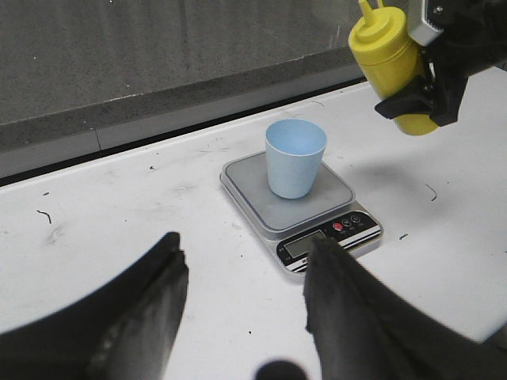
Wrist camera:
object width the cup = 6.5cm.
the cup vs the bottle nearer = The bottle.
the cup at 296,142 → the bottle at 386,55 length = 16.2cm.
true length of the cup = 10.0cm.
